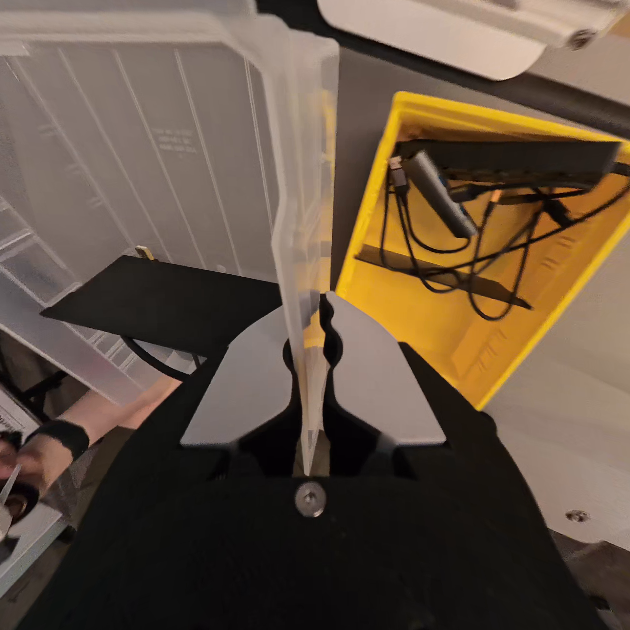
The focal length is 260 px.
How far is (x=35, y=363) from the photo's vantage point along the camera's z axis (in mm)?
2021

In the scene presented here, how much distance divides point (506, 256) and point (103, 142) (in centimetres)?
41.0

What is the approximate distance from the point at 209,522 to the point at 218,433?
0.02m

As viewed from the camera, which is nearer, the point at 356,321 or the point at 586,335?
the point at 356,321

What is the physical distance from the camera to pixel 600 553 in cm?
148.2

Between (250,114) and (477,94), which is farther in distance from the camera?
(477,94)

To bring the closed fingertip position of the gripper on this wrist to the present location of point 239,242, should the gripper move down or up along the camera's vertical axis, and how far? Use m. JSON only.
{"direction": "up", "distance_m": 0.049}

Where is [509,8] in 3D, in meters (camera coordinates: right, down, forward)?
(0.111, -0.175, 0.151)

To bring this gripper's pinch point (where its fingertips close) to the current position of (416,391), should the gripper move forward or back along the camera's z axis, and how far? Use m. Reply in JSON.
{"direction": "back", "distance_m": 0.068}

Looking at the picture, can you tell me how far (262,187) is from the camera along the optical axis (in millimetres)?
167

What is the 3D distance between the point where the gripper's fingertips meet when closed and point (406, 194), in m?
0.23

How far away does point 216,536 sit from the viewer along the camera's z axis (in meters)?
0.04

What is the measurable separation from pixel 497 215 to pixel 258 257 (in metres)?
0.29

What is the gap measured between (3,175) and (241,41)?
9.03 inches

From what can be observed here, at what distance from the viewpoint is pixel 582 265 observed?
237 millimetres

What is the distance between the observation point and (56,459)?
0.33 metres

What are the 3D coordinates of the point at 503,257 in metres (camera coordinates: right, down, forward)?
(0.238, -0.072, 0.333)

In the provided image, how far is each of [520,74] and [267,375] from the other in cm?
38.1

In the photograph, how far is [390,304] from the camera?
0.40 metres

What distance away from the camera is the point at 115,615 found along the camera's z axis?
0.04 metres

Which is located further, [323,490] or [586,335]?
[586,335]

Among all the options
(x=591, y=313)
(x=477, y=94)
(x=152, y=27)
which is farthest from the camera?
(x=591, y=313)

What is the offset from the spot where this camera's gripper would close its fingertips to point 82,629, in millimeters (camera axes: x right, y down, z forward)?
(-31, 50, -109)

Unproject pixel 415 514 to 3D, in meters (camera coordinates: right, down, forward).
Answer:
(0.018, 0.036, 0.048)

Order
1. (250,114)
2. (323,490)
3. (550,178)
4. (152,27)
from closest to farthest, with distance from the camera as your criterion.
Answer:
(323,490)
(152,27)
(250,114)
(550,178)

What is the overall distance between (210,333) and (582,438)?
0.59m

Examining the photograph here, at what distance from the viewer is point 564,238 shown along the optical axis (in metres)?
0.27
